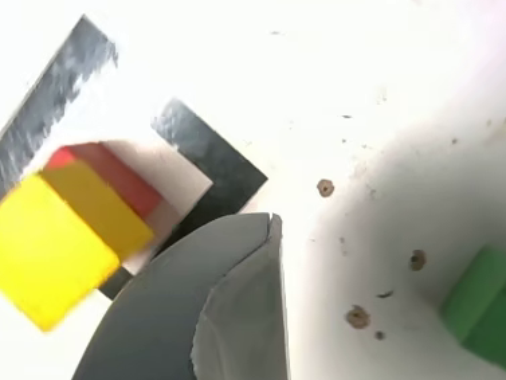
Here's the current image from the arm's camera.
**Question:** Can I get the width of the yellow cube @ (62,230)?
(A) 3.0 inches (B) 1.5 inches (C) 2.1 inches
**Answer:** (C)

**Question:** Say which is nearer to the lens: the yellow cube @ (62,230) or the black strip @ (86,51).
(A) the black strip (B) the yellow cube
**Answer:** (B)

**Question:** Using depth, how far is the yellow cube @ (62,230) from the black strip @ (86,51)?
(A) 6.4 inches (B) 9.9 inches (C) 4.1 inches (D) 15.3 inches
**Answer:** (C)

